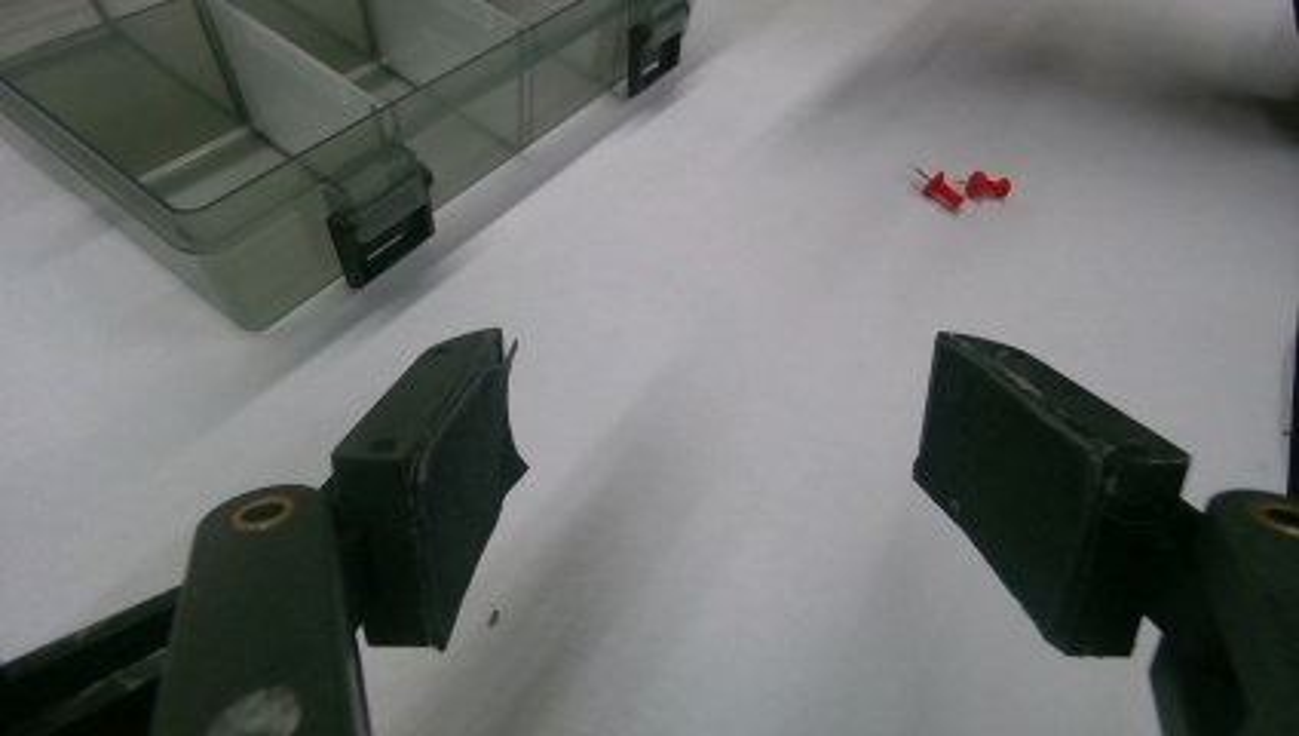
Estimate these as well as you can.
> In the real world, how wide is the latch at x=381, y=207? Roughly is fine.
About 26 millimeters.
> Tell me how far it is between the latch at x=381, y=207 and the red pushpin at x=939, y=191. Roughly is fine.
That's roughly 180 millimeters.
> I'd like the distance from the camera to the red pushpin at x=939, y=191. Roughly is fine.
228 millimeters or so.
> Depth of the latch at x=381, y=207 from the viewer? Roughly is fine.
It's 153 millimeters away.
